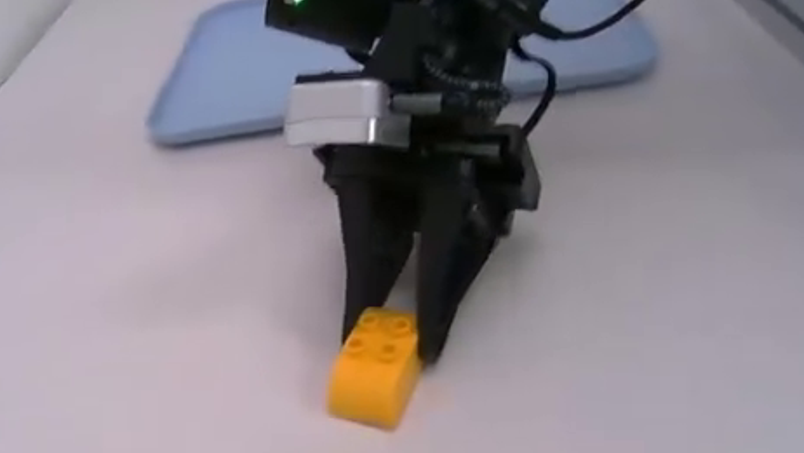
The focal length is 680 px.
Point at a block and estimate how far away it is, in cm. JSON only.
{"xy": [376, 368], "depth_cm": 29.6}
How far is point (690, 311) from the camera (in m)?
0.313
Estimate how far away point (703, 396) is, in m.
0.279
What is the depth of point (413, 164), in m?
0.299
